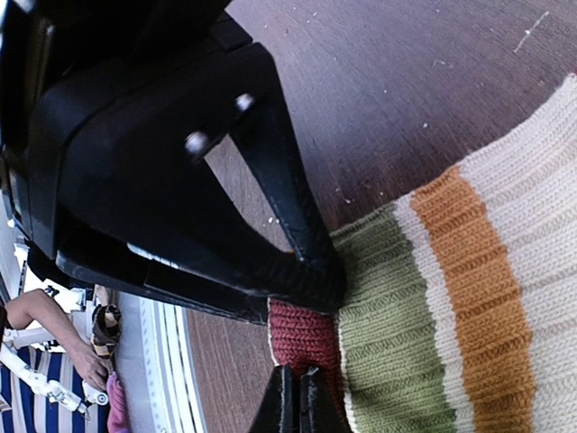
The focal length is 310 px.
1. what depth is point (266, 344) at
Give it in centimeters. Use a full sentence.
From the lens, point (266, 344) is about 12.6cm away.
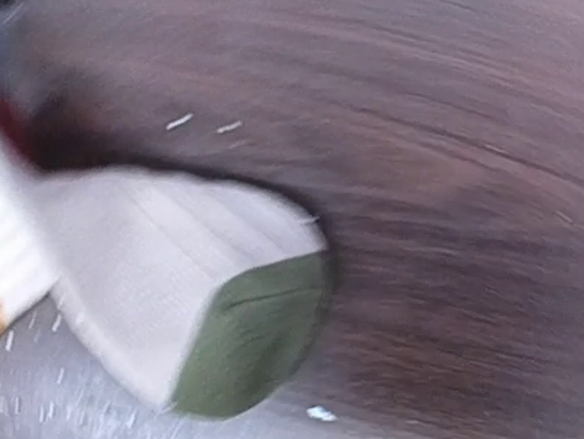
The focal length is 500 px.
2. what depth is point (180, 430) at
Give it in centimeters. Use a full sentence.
From the lens, point (180, 430) is about 17.7cm away.
